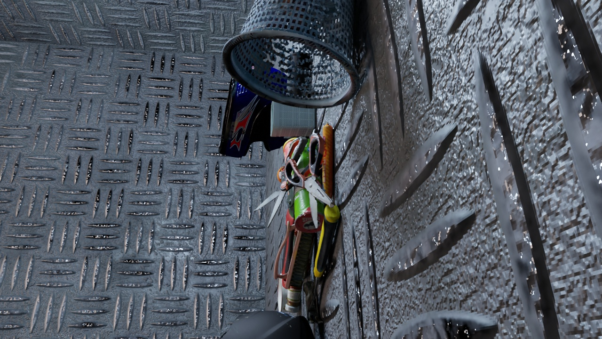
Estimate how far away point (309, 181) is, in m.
0.860
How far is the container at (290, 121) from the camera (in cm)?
113.3
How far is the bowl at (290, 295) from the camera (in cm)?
130.0
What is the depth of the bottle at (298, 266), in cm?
105.8
